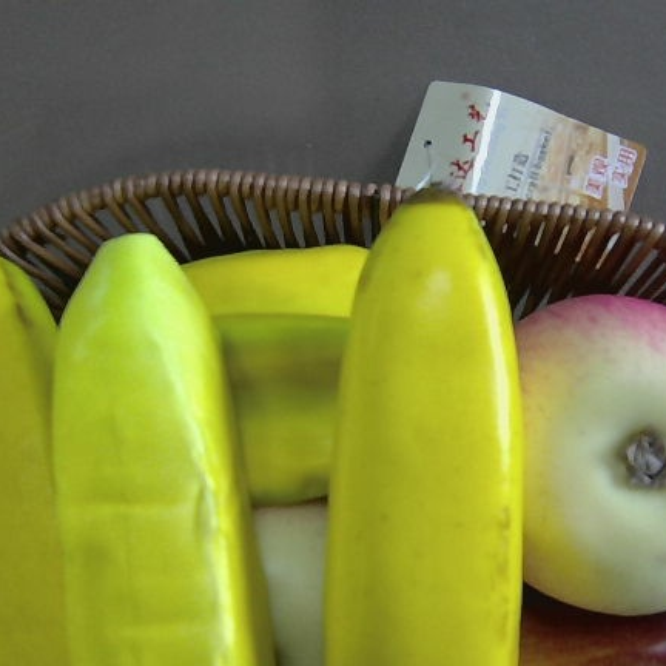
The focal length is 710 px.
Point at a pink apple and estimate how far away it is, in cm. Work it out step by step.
Position in the image: (657, 450)
Opposite edges: (648, 301), (659, 610)
Size in the image = √((659 − 648)² + (610 − 301)²) = 309 px
Physical size ≈ 7.3 cm
Depth = focal length × physical size ÷ size in the image = 710 × 7.3 ÷ 309 = 16.8 cm
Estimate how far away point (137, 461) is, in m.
0.136
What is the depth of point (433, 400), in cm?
13.6
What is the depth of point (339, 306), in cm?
17.8
